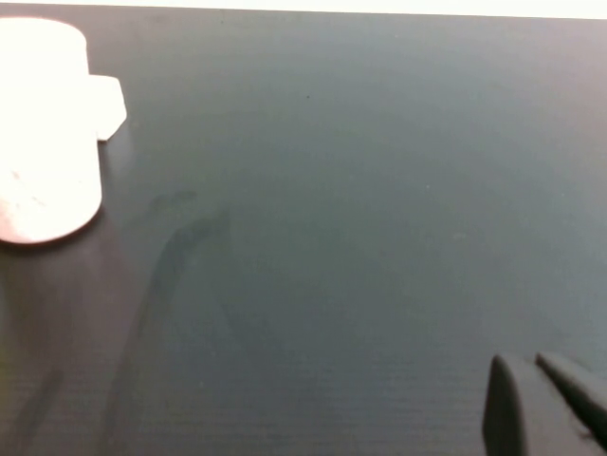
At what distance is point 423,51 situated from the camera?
39.4cm

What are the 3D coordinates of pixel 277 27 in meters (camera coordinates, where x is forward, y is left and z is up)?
(0.415, 0.013, 0.150)

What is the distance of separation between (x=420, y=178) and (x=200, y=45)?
0.19m

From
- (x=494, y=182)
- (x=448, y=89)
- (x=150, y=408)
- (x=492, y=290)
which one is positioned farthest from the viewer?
(x=448, y=89)

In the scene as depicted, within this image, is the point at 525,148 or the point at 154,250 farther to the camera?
the point at 525,148

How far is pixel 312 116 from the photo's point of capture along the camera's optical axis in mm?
324

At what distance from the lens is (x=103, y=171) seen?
0.911ft

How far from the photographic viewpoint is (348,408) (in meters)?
0.19

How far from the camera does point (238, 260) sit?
237 mm

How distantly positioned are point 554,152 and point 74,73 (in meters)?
0.24

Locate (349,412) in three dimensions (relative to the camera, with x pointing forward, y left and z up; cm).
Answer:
(18.7, -1.7, -5.8)

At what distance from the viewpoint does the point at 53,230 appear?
234mm

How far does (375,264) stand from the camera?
23.8 cm

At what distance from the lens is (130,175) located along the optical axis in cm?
27.6

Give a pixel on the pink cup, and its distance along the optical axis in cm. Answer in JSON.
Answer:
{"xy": [43, 124], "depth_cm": 20.1}

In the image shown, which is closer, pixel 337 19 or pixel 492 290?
pixel 492 290

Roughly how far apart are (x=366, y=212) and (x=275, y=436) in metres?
0.12

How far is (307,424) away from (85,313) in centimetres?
9.2
